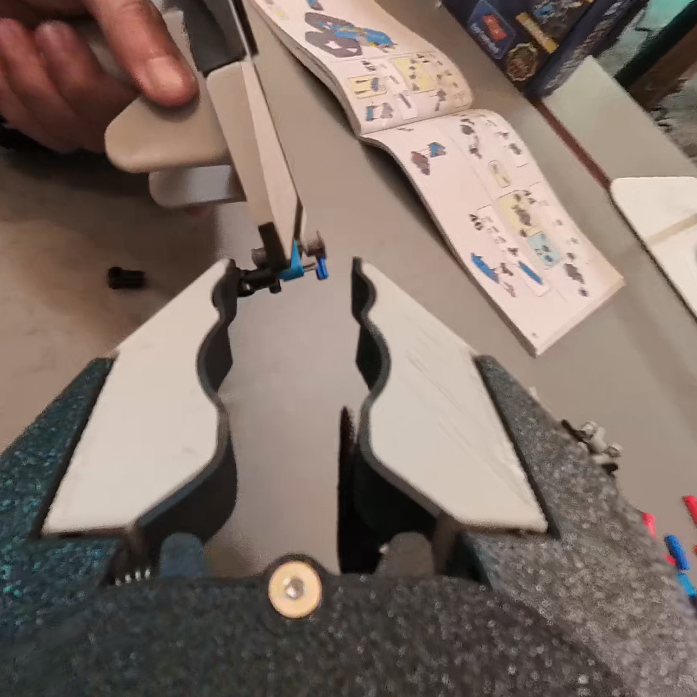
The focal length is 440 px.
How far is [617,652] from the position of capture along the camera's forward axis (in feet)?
0.19

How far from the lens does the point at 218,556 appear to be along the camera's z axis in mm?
166

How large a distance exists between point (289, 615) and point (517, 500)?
0.04m

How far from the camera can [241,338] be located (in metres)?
0.20

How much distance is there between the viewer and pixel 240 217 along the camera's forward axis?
229 mm

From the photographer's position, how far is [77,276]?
0.590ft

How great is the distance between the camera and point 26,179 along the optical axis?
0.19 meters

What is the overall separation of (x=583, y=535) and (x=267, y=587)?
0.145 feet

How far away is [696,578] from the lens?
258mm

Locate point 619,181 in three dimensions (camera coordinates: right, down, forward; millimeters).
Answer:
(233, -151, 403)

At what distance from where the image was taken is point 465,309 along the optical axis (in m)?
0.27

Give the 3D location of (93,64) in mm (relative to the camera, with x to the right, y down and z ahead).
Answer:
(-99, -110, 148)

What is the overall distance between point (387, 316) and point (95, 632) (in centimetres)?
7.9

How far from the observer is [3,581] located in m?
0.05

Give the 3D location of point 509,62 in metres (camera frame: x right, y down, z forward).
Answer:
(0.146, -0.271, 0.406)
